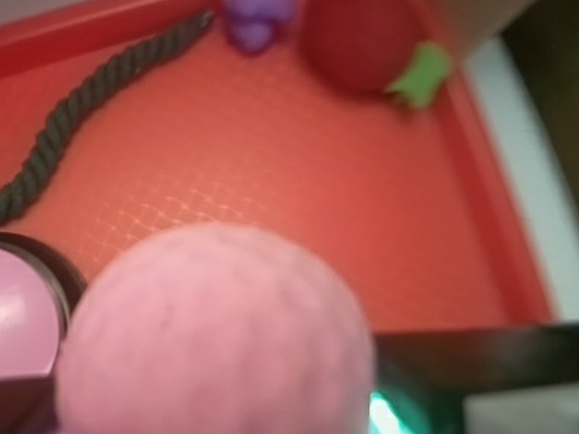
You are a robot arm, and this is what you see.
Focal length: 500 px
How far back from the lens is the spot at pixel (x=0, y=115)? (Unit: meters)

Approx. 0.241 meters

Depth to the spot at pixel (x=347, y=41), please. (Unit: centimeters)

Approx. 26.4 centimeters

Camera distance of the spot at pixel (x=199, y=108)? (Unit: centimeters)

Approx. 26.2 centimeters

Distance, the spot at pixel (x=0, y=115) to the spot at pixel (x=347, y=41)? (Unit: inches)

Approx. 7.3 inches

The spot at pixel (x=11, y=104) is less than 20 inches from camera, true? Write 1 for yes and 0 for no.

1

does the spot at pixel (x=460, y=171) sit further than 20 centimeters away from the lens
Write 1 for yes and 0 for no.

1

